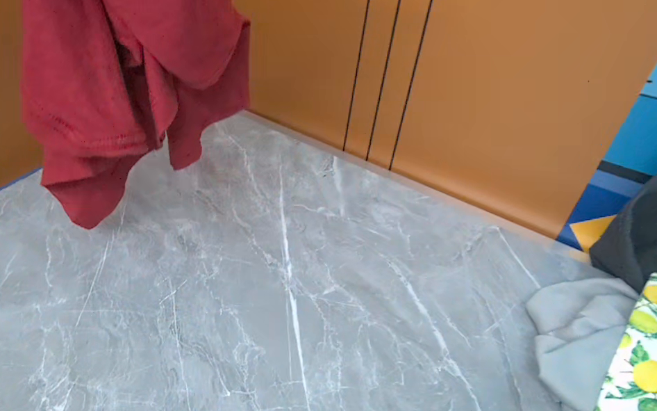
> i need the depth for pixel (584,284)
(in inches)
Roughly 20.4 in
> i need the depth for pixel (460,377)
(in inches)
Roughly 17.2 in
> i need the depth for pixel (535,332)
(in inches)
Roughly 19.2 in
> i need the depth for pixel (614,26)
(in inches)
Roughly 20.5 in
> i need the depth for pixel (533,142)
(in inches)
Roughly 23.6 in
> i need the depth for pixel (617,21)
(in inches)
Roughly 20.4 in
